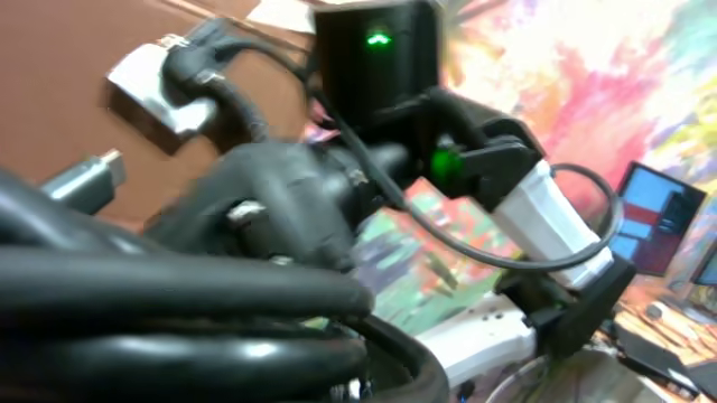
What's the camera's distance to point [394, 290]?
45.8 inches.
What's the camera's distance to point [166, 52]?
6.2 inches.
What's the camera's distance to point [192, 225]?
4.6 inches.
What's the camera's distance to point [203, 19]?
25.1 inches.
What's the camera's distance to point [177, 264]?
2.5 inches.
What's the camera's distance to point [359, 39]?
7.3 inches.
